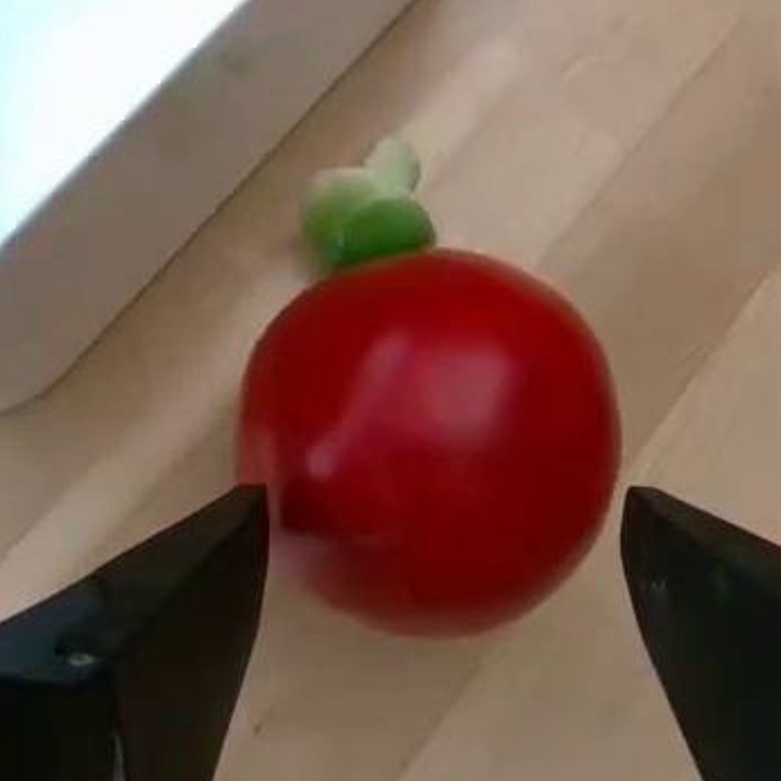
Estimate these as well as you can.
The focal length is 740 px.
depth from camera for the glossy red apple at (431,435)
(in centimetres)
That's 10.4 centimetres.

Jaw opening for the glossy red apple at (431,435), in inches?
Just about 2.4 inches.

